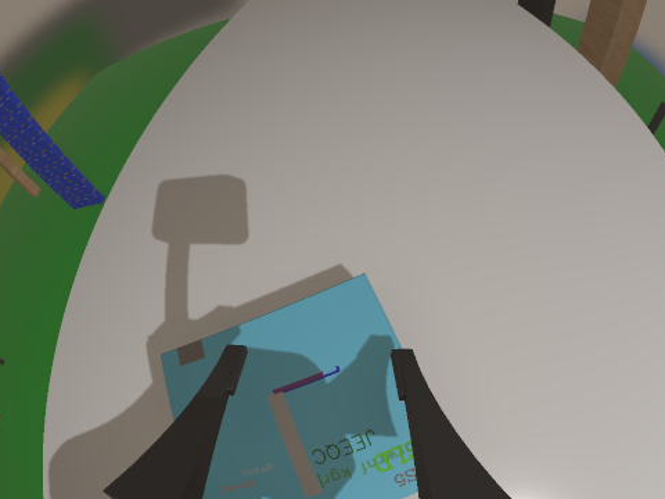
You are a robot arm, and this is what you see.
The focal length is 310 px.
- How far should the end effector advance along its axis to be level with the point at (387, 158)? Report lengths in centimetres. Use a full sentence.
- Ignoring sideways offset, the point at (387, 158) is ahead of the fingertips along the gripper's axis by 14 centimetres.
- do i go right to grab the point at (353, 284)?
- Yes
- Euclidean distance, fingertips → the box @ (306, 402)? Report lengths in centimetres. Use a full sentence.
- The separation between the fingertips and the box @ (306, 402) measures 3 centimetres.
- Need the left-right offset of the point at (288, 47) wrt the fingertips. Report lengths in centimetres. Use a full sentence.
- In the left-right direction, the point at (288, 47) is displaced from the claw by 6 centimetres left.
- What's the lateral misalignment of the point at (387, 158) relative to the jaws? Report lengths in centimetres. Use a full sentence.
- Seen from the wrist camera, the point at (387, 158) is offset from the fingertips by 5 centimetres right.
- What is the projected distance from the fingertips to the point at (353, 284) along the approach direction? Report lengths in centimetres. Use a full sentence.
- The forward offset of the point at (353, 284) from the gripper's fingertips along the gripper's axis is 4 centimetres.
